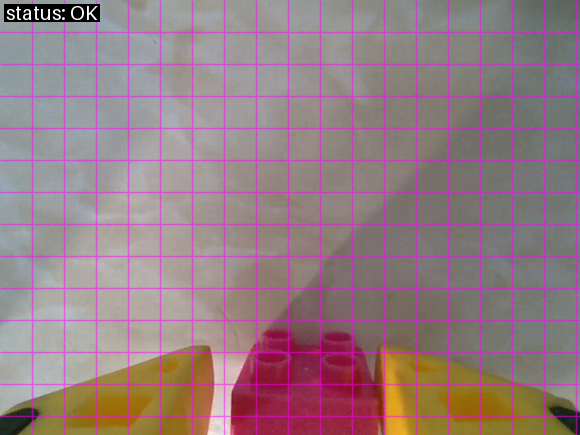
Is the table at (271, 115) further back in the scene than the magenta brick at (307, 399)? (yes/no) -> yes
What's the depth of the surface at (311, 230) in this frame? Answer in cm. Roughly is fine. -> 12
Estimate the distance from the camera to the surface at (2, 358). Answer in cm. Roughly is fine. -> 12
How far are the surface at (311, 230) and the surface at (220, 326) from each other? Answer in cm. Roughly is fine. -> 4
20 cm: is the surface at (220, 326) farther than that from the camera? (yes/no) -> no
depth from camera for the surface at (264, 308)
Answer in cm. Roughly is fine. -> 12
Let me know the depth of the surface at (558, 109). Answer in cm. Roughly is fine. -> 11
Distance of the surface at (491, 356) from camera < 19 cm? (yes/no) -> yes
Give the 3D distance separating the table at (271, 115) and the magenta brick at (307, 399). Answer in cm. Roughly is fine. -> 7
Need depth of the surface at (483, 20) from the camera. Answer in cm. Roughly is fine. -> 11
